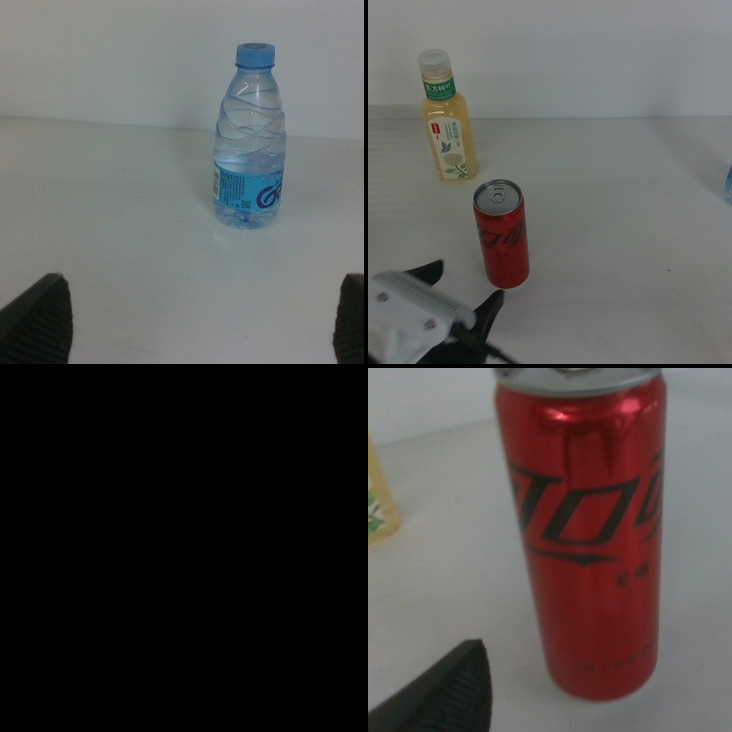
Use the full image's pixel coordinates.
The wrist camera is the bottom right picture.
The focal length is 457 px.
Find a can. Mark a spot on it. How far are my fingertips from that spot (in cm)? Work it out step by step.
Where the fingertips would meet: pixel (632, 668), depth ≈ 11.9 cm
Can: pixel (581, 529), depth ≈ 15.4 cm
Ahead = object depth - fingertip depth = 15.4 - 11.9 = 3.5 cm
Right of the fingertips ≈ -1.6 cm
Down from the fingertips ≈ -3.8 cm
Total distance = √(ahead² + right² + down²) = √(3.5² + (-1.6)² + (-3.8)²) = 5.4 cm
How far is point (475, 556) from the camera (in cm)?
31.3
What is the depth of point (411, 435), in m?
0.473
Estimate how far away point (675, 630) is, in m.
0.251
